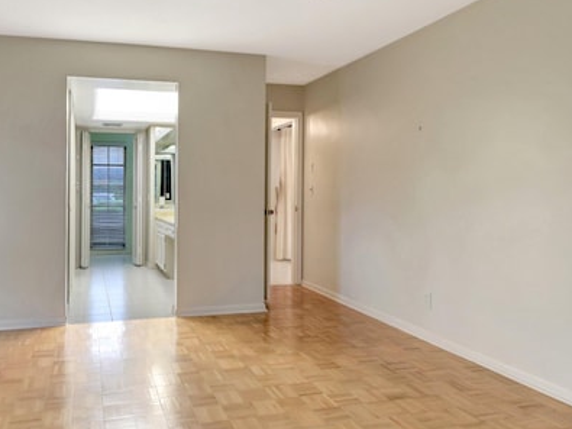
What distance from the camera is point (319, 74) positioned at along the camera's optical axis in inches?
224

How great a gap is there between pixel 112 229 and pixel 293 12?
6.77 metres

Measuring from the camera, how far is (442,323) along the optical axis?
3994 mm

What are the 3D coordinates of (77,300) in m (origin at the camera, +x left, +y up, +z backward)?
(2.21, -0.91, -5.20)

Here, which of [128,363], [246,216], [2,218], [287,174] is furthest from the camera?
[287,174]

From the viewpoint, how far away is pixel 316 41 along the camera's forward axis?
14.3 feet

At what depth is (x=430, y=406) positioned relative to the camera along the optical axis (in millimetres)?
2916

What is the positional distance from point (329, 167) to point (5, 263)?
3.40 meters

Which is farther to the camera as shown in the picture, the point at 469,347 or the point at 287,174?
the point at 287,174

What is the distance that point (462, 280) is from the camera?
3.80m

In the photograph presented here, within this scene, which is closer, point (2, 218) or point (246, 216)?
point (2, 218)

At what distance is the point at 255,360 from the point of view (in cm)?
355

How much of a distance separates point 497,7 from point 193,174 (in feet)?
9.05

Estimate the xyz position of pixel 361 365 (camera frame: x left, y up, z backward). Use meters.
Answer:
(-0.50, -1.02, -3.52)

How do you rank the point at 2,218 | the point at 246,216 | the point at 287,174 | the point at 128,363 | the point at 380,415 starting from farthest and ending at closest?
the point at 287,174
the point at 246,216
the point at 2,218
the point at 128,363
the point at 380,415

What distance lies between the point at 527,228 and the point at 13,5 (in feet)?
12.2

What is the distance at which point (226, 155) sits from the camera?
479cm

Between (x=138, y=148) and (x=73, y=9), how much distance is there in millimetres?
4697

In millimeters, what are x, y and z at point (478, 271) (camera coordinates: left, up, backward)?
(-1321, -392, -3654)

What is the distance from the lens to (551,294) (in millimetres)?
3125

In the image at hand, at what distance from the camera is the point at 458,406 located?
2.94 metres

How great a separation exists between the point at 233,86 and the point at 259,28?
903 millimetres

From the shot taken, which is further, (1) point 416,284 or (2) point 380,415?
(1) point 416,284
